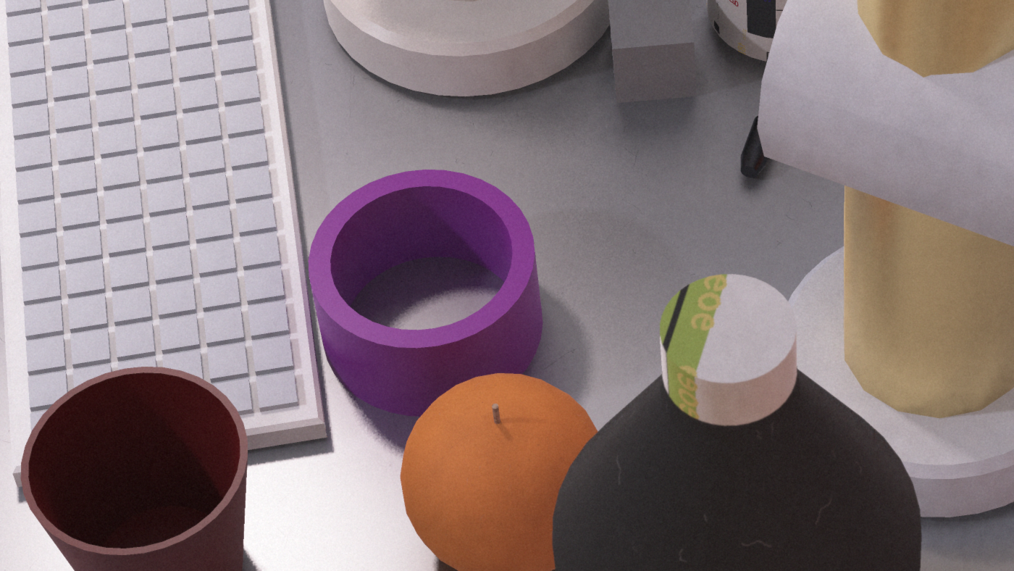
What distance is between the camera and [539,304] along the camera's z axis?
53.47 inches

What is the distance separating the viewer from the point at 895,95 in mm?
1139

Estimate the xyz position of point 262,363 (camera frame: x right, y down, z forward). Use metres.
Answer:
(-0.102, 0.033, 1.349)

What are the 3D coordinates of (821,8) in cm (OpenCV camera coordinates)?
(11.2, -9.9, 115.0)

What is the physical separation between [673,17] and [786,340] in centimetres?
73.3

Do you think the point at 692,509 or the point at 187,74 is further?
the point at 187,74

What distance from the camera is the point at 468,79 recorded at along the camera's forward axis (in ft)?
4.722

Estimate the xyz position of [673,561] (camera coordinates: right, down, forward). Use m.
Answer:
(0.038, 0.063, 0.733)

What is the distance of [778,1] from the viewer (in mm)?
1412

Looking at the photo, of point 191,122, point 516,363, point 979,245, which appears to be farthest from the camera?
point 191,122

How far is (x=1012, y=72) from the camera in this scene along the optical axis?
112.4 centimetres

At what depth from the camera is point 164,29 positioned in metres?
1.470

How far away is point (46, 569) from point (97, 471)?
5.0 centimetres

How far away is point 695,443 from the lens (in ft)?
2.357

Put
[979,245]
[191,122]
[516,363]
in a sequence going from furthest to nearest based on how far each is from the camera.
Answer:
1. [191,122]
2. [516,363]
3. [979,245]

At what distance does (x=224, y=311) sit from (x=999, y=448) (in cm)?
33.2

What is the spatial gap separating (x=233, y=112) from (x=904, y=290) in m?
0.354

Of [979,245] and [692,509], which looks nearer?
[692,509]

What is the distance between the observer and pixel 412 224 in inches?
54.32

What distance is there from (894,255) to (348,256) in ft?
0.864

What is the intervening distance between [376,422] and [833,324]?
0.639 feet

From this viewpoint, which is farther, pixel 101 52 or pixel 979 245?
pixel 101 52

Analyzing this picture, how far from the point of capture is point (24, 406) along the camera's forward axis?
1.348m
